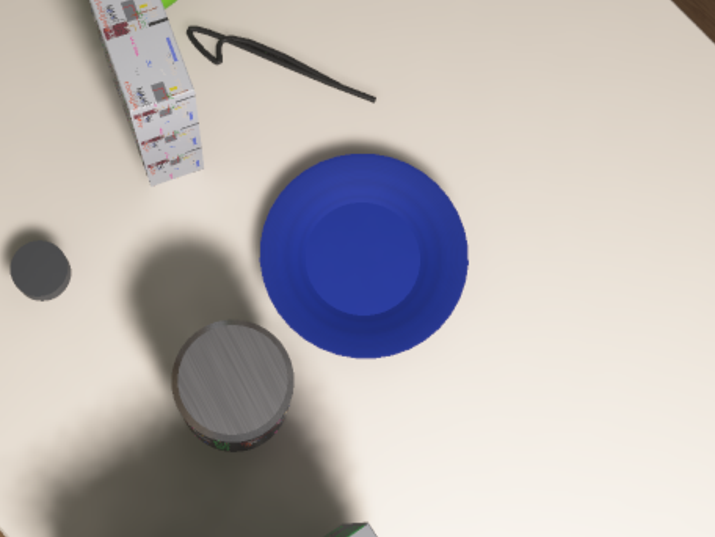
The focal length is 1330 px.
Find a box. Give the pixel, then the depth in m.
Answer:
[145,66], 0.768 m

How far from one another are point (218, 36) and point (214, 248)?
155 millimetres

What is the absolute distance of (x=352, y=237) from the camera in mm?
930

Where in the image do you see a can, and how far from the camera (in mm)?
[232, 385], 798 mm

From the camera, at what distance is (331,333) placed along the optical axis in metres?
0.906

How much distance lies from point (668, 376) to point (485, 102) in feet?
0.760

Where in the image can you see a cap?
(39, 270)

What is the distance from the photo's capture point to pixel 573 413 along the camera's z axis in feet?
3.026

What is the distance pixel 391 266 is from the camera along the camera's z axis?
3.045ft

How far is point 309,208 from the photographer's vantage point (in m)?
0.925

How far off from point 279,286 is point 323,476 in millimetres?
132

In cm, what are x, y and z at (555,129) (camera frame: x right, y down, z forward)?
(14.3, -10.0, 96.1)

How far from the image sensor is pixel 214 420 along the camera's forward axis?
793 mm

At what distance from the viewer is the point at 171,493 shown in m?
0.890

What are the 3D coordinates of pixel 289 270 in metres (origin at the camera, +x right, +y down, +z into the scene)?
(-0.047, 0.002, 0.915)

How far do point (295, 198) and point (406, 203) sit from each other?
0.257 feet

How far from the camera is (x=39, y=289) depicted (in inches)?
35.07
